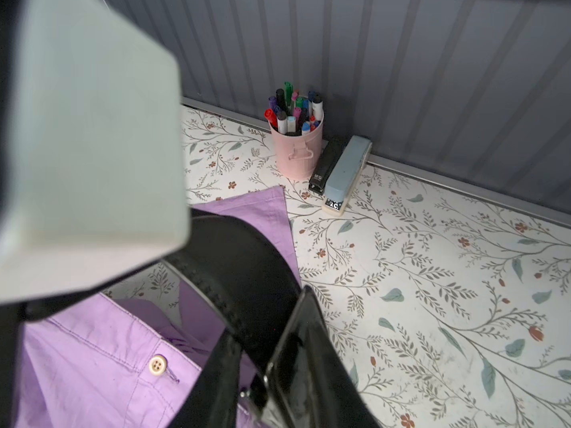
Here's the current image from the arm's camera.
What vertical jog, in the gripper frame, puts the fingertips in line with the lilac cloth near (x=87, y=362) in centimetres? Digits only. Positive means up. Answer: -15.4
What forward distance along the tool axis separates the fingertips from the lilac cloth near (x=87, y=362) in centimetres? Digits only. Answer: 8.5
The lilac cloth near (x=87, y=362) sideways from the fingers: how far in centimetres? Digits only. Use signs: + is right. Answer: -17.2
